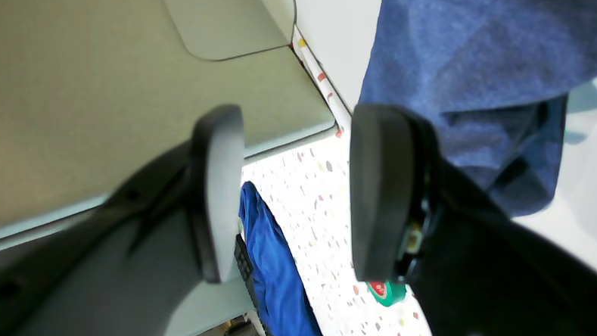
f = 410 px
Question: Please report the distance between the lens and point [1, 147]. (Unit: m)
Answer: 0.311 metres, roughly.

Question: Please report the distance between the lens and point [170, 8]. (Unit: m)
Answer: 0.417 metres, roughly.

Question: Please report the distance between the lens and point [28, 238]. (Unit: m)
Answer: 0.286 metres, roughly.

Question: Please report the distance between the lens and point [577, 186]. (Unit: m)
Answer: 0.183 metres, roughly.

Question: Please report the distance between the lens and point [308, 262]. (Unit: m)
Answer: 0.661 metres, roughly.

Question: Please report the distance between the lens and point [265, 140]. (Unit: m)
Answer: 0.355 metres, roughly.

Question: how far point [265, 140] from point [1, 147]
(Unit: m)
Answer: Somewhere around 0.198 metres.

Question: Range to point [409, 332]? (Unit: m)
Answer: Its depth is about 0.407 metres.

